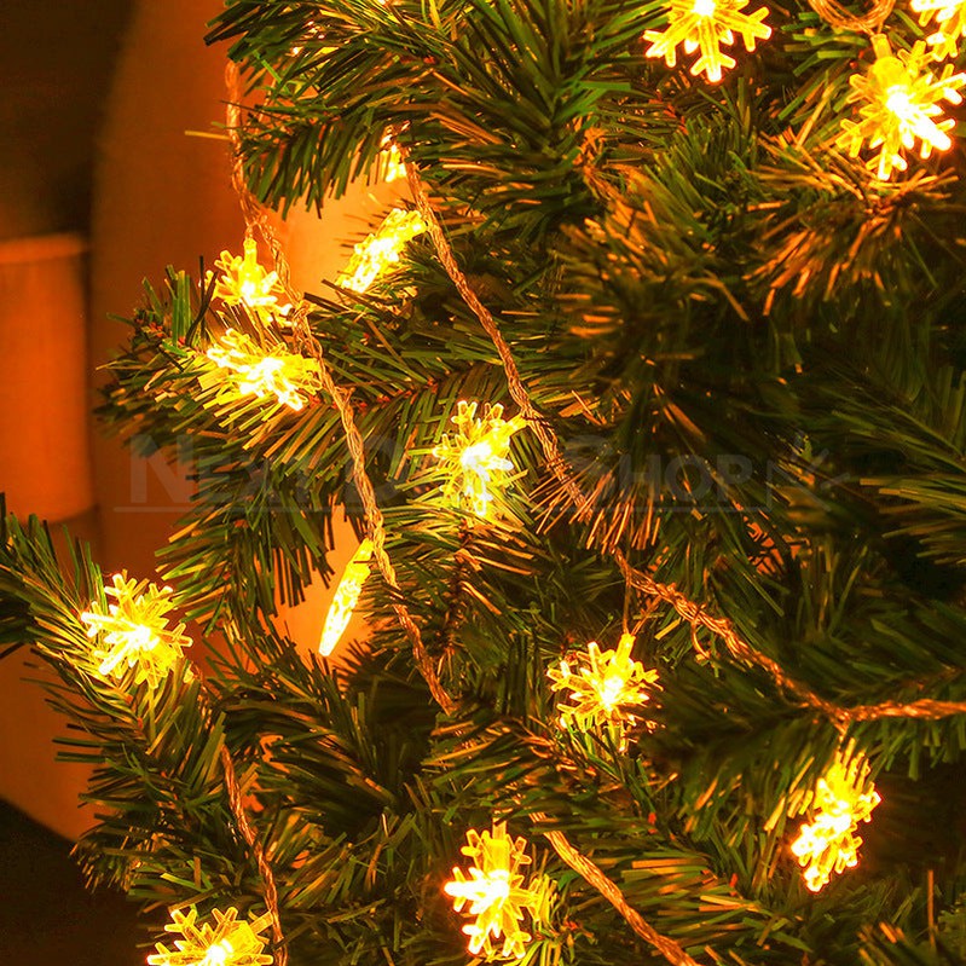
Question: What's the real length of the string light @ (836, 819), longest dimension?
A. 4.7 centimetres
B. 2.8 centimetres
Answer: A

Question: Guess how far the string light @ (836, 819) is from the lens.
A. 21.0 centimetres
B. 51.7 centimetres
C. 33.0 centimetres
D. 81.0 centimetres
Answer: B

